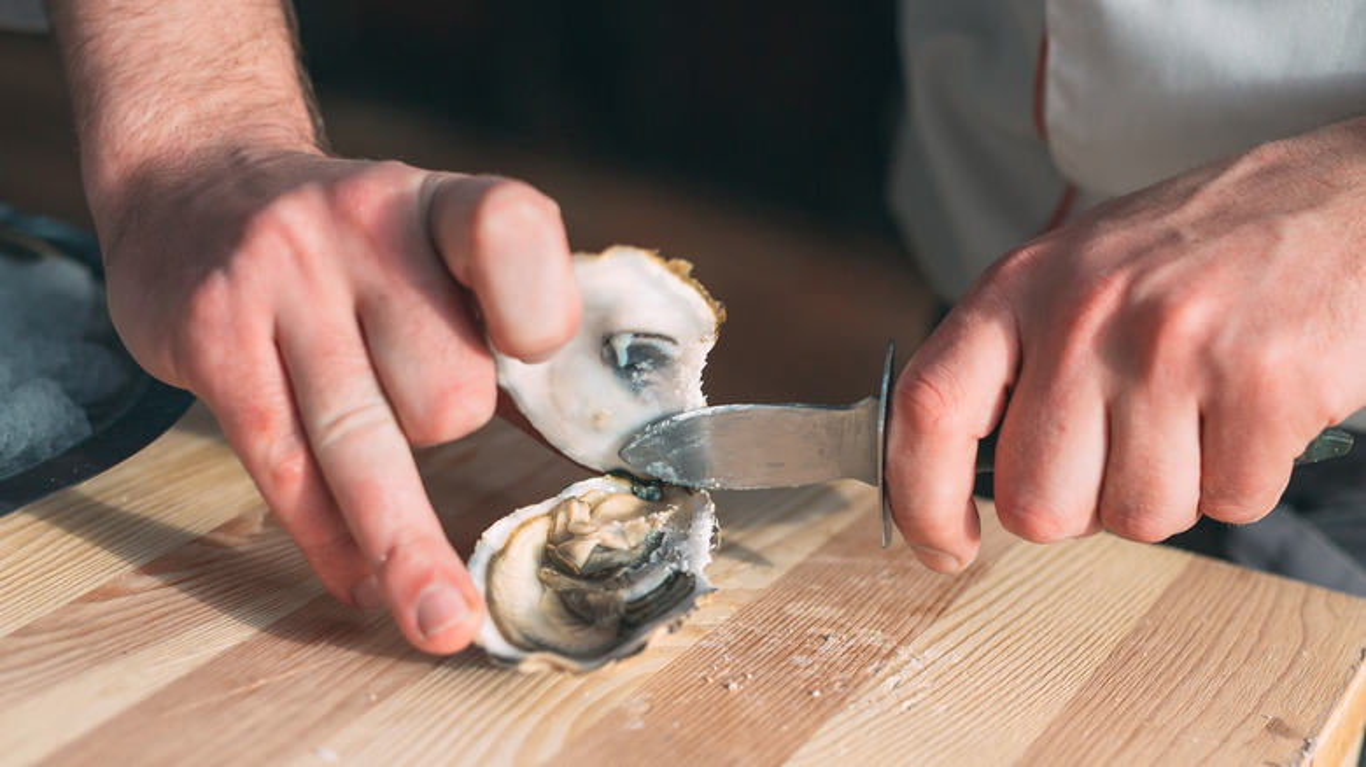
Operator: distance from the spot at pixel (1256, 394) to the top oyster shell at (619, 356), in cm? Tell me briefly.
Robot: Estimated: 14.5 centimeters.
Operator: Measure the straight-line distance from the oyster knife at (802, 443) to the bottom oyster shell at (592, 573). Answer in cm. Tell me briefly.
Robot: About 5.8 centimeters apart.
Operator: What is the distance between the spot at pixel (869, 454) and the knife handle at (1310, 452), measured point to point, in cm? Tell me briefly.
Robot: About 10.1 centimeters, straight-line.
